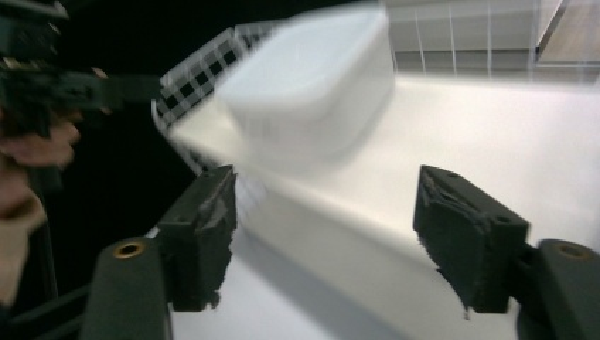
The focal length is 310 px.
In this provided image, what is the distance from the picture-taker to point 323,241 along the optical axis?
403 millimetres

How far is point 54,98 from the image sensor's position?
252mm

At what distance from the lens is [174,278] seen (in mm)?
71

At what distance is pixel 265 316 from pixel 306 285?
6.1cm

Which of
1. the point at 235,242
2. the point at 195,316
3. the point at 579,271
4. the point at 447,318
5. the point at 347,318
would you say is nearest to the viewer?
the point at 579,271

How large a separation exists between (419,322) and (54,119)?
38.5 cm

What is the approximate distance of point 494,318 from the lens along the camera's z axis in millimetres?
275

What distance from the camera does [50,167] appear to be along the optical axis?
0.285 metres

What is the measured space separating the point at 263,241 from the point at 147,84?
256 mm

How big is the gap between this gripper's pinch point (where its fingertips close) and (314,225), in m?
0.320

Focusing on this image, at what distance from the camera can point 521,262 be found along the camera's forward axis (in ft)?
0.217

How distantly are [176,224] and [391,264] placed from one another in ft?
1.054

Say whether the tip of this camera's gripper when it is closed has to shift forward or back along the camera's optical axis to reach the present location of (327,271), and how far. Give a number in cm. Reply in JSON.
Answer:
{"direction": "forward", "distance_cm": 26.1}

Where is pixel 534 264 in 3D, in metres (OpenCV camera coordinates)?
(0.049, 0.020, 0.064)

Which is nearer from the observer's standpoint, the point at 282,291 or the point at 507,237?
the point at 507,237

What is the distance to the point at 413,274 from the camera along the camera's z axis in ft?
1.076

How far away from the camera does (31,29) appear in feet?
0.853

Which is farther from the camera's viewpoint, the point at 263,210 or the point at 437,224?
the point at 263,210

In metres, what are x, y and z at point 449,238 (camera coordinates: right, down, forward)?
(0.039, 0.018, 0.080)

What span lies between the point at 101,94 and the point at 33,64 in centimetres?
5.5

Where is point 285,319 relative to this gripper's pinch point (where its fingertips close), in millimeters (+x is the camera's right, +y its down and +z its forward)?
(-25, 168, 244)

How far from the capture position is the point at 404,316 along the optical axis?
0.304 metres

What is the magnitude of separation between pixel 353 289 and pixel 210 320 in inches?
7.41

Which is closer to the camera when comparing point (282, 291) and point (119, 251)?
point (119, 251)

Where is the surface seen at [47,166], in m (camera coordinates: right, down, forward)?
(-0.234, -0.003, 0.283)

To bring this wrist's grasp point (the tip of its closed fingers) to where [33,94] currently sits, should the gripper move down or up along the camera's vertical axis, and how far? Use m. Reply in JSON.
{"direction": "up", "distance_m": 0.068}

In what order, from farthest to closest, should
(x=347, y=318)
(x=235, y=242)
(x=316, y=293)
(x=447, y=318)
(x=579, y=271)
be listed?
(x=235, y=242) > (x=316, y=293) > (x=347, y=318) > (x=447, y=318) > (x=579, y=271)
